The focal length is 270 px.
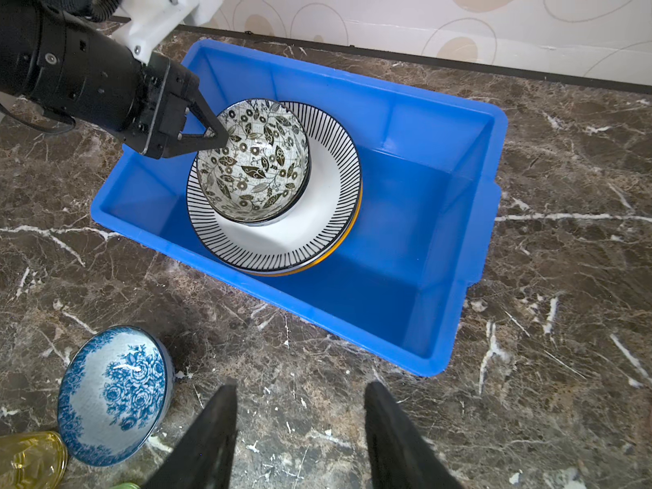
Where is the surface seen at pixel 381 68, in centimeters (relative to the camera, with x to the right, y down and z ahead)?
(8.2, -25.1, 42.4)

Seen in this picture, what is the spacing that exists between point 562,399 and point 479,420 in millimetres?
82

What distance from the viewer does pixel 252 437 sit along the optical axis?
288 millimetres

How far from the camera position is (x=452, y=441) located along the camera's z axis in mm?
283

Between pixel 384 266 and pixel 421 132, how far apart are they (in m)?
0.149

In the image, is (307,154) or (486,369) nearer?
(307,154)

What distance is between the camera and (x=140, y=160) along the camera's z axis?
292mm

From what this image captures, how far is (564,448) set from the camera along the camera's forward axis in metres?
0.280

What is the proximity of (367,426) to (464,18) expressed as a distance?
19.69 inches

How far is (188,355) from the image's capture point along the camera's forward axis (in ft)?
1.032

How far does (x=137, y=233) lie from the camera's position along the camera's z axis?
0.829ft

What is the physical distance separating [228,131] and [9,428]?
0.423 metres

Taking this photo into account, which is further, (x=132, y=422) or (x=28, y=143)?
(x=28, y=143)

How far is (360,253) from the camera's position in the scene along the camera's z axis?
1.098 ft

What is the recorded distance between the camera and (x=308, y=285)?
1.063ft

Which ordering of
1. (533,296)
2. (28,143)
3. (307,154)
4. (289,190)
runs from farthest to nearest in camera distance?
1. (28,143)
2. (533,296)
3. (289,190)
4. (307,154)

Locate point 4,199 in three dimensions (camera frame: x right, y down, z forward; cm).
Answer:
(-50.9, -6.6, 38.6)

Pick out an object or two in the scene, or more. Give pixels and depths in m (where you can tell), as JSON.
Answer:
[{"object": "blue floral bowl", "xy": [114, 393], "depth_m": 0.291}, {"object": "striped-rim plate", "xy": [315, 236], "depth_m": 0.303}, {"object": "black-white floral bowl", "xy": [253, 162], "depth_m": 0.306}, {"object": "blue plastic bin", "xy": [434, 271]}]
